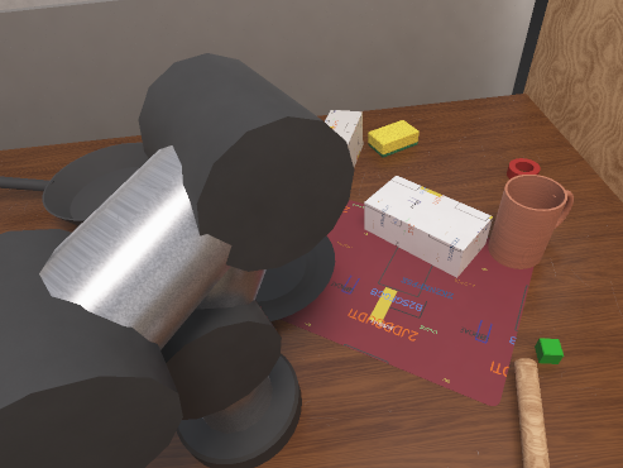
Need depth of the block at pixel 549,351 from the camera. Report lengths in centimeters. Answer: 47.6 centimetres
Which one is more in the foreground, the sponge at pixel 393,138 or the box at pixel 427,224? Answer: the box
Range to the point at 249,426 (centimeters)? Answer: 44.3 centimetres
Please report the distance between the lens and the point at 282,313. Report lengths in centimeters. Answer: 57.0 centimetres
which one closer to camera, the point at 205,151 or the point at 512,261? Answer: the point at 205,151
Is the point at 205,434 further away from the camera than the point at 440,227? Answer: nope
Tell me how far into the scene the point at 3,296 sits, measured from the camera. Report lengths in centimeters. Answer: 21.1 centimetres
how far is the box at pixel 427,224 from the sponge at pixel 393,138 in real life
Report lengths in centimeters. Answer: 28.6 centimetres
